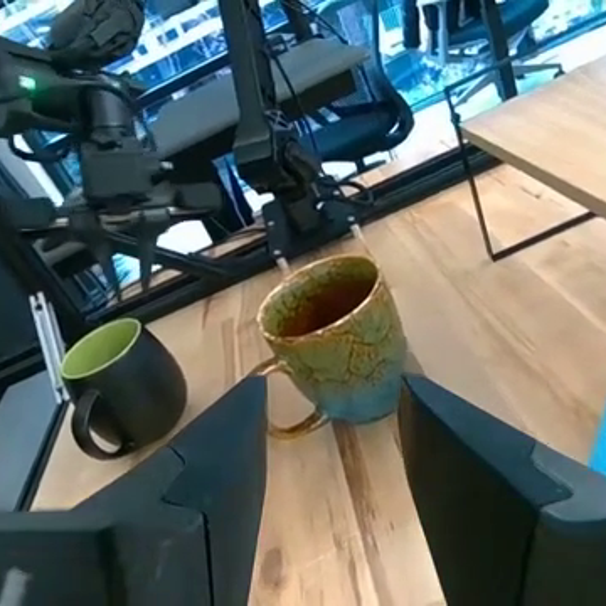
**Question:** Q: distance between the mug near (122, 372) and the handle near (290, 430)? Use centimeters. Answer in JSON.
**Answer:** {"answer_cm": 15.7}

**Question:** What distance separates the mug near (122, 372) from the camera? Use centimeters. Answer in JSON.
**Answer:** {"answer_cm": 48.1}

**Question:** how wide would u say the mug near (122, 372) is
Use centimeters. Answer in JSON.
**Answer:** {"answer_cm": 10.1}

